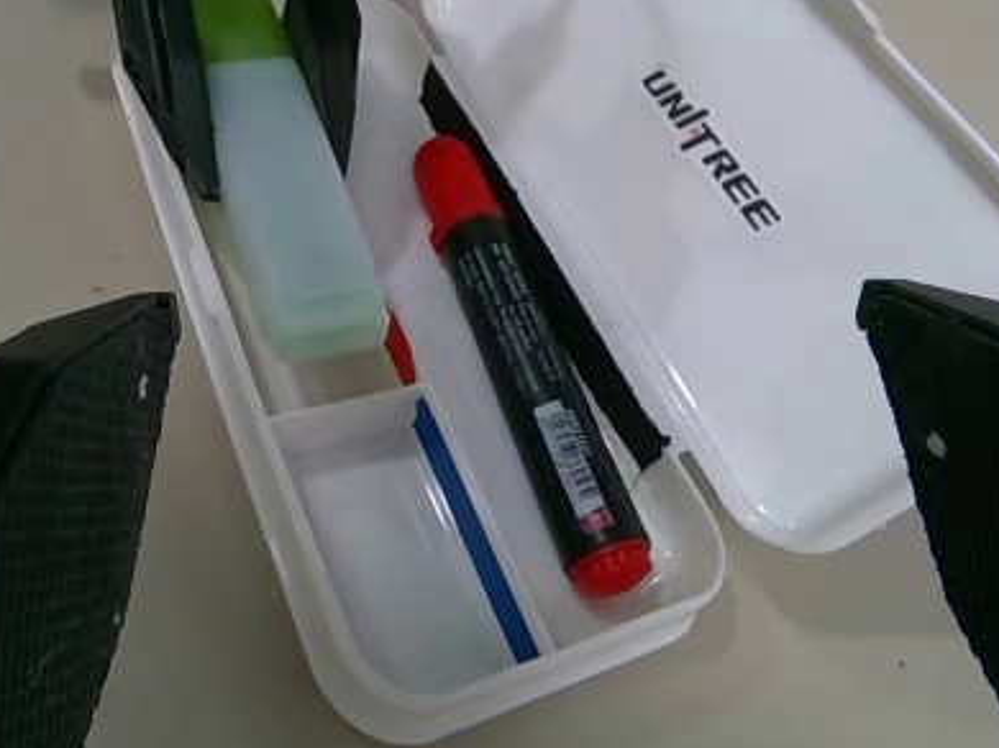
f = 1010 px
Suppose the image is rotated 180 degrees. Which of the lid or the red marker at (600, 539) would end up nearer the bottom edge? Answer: the lid
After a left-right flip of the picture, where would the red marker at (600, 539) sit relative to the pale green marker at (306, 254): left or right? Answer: left
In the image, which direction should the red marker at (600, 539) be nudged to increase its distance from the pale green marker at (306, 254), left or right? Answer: right
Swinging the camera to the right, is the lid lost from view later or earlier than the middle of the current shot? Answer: later
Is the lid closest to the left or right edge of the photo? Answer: right
